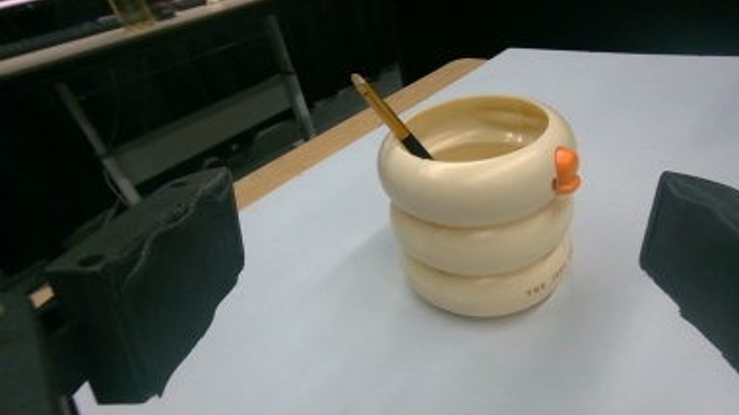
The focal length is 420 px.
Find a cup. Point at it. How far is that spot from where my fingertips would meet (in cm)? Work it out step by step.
Where the fingertips would meet: pixel (448, 211), depth ≈ 11.2 cm
Cup: pixel (481, 212), depth ≈ 19.1 cm
Ahead = object depth − fingertip depth = 19.1 − 11.2 = 7.9 cm
Right of the fingertips ≈ 2.2 cm
Down from the fingertips ≈ 0.2 cm
Distance = √(ahead² + right² + down²) = √(7.9² + 2.2² + 0.2²) = 8.2 cm
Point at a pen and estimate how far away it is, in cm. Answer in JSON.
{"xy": [398, 128], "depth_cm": 21.5}
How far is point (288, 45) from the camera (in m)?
2.275
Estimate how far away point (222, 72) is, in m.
1.792
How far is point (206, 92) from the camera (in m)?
1.749
